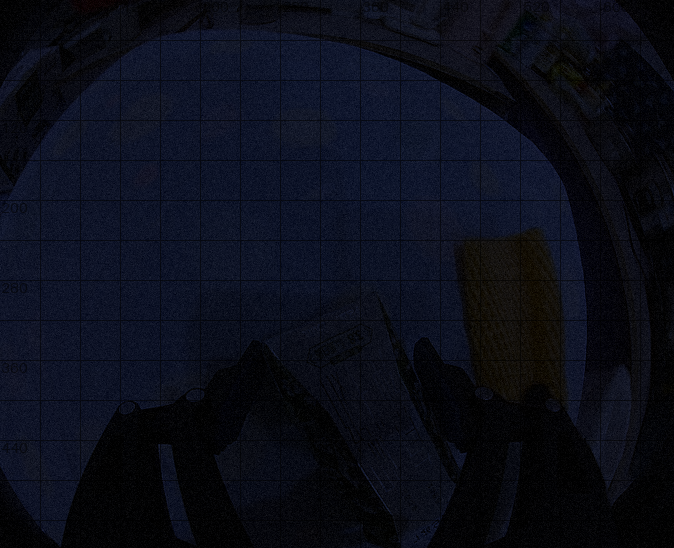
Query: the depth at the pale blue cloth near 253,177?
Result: About 14.3 centimetres.
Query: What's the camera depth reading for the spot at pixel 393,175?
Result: About 16.6 centimetres.
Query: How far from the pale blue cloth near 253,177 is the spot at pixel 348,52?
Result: About 21.2 centimetres.
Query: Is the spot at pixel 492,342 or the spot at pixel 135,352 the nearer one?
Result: The spot at pixel 135,352.
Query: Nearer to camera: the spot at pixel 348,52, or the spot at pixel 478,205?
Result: The spot at pixel 478,205.
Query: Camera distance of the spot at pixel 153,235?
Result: About 11.9 centimetres.
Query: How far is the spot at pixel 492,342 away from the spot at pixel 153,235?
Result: About 20.7 centimetres.
